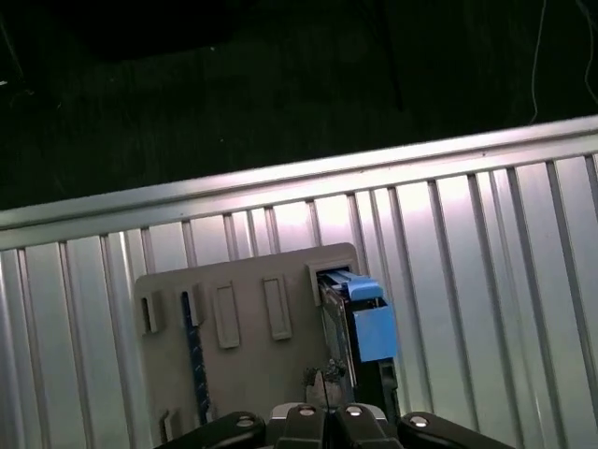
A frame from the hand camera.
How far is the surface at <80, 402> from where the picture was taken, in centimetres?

34.1cm.

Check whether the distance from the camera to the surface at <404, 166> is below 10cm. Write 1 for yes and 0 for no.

0

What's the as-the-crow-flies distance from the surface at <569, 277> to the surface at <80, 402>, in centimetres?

47.9cm.

